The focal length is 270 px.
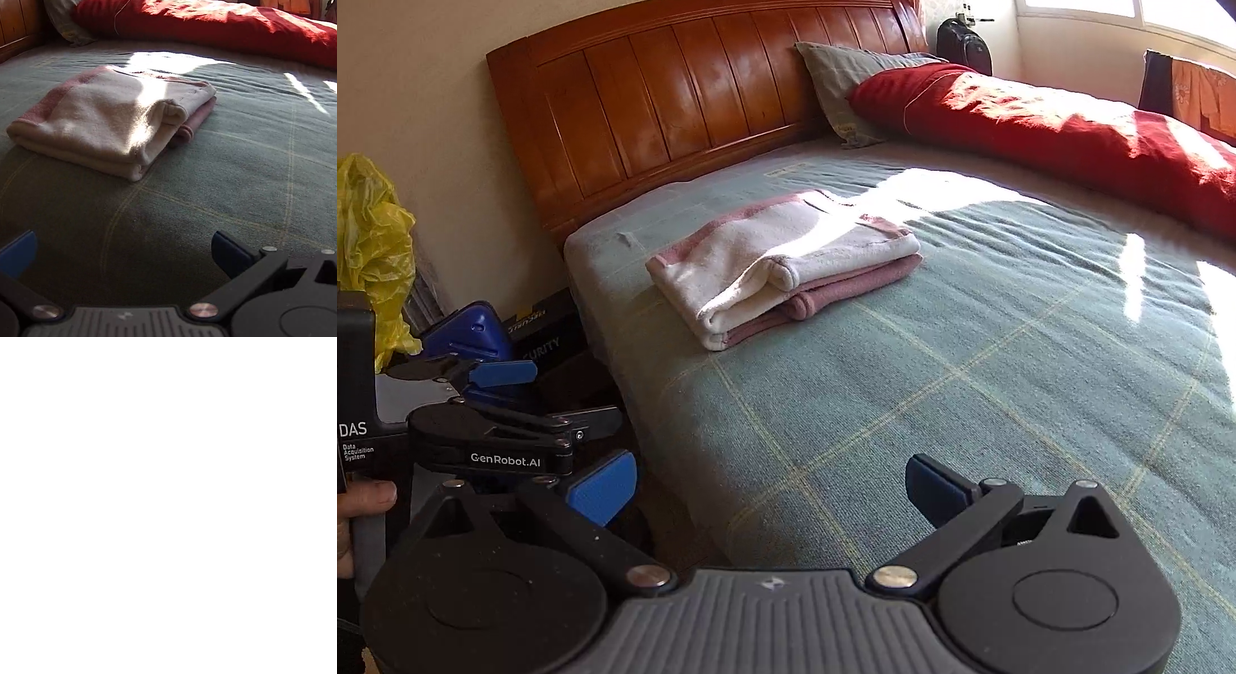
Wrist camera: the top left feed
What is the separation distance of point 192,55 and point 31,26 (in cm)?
70.6

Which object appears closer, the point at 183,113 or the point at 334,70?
the point at 183,113

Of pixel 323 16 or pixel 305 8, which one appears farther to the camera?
pixel 323 16

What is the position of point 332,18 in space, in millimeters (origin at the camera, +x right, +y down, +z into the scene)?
(1341, -1138, 1568)

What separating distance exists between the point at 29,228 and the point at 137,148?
0.500 feet

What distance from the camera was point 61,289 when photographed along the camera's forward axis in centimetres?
27.8

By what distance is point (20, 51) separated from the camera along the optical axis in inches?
34.99

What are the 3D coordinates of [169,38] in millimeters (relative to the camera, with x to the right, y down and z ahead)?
(16, -454, 868)

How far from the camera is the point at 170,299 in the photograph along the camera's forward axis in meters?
0.229

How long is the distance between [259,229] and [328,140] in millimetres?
239

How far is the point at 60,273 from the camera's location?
0.885 ft

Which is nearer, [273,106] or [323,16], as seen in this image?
[273,106]

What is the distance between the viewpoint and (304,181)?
286mm

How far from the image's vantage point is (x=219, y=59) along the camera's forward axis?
731mm

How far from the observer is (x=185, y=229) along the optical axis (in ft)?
0.779

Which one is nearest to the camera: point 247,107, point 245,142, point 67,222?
point 67,222

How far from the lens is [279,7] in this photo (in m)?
1.536

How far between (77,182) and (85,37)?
0.872 m

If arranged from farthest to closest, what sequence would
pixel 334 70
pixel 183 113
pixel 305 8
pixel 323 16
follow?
pixel 323 16 → pixel 305 8 → pixel 334 70 → pixel 183 113

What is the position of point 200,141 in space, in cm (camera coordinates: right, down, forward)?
(4.2, -3.5, 34.5)

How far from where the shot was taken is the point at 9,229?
0.283 metres

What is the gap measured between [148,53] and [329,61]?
596 millimetres

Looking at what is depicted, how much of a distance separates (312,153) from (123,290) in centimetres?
29.7
